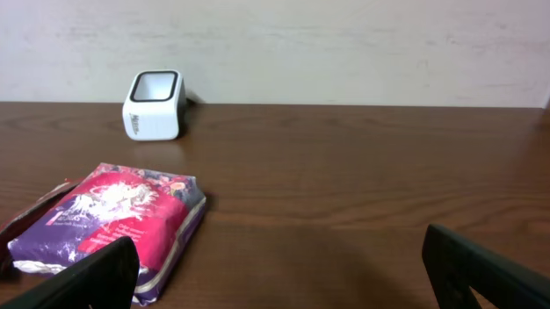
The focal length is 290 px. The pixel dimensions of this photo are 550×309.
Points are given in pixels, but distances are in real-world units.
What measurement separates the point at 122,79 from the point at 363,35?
487mm

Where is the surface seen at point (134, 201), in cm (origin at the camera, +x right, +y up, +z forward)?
(-13.0, -4.4, 26.3)

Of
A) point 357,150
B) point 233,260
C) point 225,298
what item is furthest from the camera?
point 357,150

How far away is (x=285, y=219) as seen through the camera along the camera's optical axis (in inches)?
12.96

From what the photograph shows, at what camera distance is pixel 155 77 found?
1.630 feet

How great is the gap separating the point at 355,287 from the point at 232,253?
122mm

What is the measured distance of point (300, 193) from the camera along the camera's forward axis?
1.202 feet

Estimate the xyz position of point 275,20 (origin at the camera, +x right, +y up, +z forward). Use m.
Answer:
(0.001, 0.244, 0.515)

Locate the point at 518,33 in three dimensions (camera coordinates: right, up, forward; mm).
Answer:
(442, 219, 515)

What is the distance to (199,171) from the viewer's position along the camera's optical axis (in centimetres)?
40.7

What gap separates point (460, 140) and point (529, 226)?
7.55 inches

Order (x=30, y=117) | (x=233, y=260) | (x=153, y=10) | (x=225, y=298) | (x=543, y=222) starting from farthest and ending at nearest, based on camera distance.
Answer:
(x=30, y=117)
(x=153, y=10)
(x=543, y=222)
(x=233, y=260)
(x=225, y=298)

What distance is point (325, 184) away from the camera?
1.253 ft

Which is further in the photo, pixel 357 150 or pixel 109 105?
pixel 109 105

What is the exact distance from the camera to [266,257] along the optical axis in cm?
28.5

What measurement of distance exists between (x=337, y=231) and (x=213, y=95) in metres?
0.403

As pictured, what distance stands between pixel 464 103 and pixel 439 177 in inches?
11.42

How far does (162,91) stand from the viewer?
47.9 cm

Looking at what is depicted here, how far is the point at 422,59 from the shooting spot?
544mm

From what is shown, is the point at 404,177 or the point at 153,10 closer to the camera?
the point at 404,177

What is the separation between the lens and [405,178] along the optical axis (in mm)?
394

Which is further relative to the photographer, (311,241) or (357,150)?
(357,150)

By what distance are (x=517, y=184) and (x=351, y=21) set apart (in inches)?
14.24
